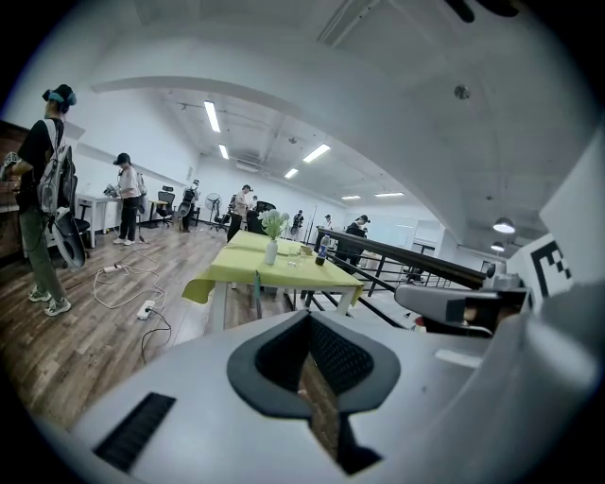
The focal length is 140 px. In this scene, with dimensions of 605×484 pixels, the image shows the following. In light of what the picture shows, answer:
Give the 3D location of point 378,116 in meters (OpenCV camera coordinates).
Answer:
(0.959, -1.611, 1.386)

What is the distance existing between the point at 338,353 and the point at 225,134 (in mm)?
5815

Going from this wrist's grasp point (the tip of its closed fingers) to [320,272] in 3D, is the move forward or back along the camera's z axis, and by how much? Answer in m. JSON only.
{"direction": "forward", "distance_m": 0.713}

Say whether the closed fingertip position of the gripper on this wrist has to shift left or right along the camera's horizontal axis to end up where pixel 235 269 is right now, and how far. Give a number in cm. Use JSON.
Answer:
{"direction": "left", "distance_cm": 29.1}

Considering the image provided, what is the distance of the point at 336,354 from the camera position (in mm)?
70

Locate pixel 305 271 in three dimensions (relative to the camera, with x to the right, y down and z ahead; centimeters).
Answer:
(0.5, 17.4, 77.2)

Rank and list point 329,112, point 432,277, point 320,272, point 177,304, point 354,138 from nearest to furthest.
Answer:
point 320,272, point 177,304, point 329,112, point 354,138, point 432,277

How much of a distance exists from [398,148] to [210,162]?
6.512 metres

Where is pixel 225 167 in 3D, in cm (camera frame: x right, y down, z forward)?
(-330.1, -302.0, 511.9)

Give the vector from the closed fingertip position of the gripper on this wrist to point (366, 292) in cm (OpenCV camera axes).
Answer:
(109.0, 88.6, 224.5)

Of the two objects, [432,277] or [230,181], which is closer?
[432,277]

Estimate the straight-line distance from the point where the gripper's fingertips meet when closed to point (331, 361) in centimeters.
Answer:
4.5

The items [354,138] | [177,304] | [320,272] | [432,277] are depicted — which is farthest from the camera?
[432,277]

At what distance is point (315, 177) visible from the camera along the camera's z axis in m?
5.762

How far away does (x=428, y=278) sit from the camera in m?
3.268

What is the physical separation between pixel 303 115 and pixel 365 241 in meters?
1.459

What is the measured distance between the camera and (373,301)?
2189mm

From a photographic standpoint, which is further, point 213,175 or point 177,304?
point 213,175

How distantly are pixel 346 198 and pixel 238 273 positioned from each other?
6.076 m

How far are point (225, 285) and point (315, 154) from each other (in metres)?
3.747

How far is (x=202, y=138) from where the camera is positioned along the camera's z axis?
12.565 ft

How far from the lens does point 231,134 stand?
377.7cm

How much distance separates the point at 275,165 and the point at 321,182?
2086mm

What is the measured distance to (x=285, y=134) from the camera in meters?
3.596

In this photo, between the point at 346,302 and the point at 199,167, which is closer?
the point at 346,302

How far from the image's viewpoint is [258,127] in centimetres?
332.2

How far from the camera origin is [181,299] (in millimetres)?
1118
